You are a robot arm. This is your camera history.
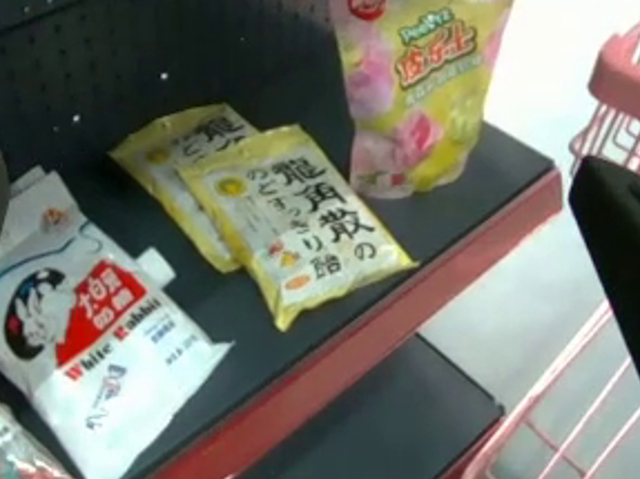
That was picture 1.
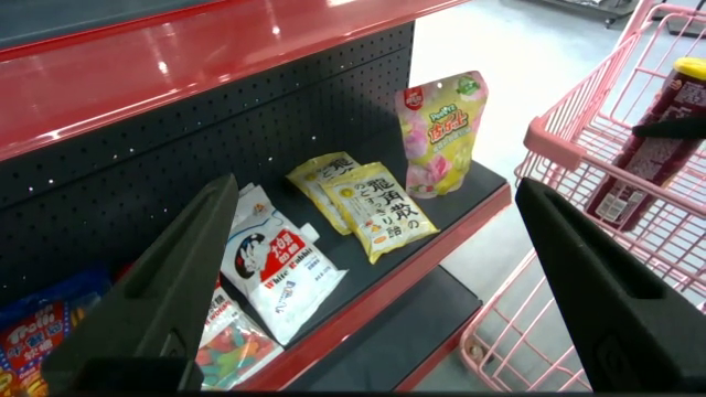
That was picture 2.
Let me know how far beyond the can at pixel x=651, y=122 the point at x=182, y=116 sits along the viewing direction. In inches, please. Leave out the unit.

4.3

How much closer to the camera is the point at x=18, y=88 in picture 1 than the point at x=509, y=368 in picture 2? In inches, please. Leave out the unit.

12.7

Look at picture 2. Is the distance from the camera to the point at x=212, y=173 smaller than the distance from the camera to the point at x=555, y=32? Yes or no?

Yes

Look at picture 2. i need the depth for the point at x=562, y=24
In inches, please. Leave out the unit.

103.8

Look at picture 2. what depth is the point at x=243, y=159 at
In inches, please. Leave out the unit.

24.8

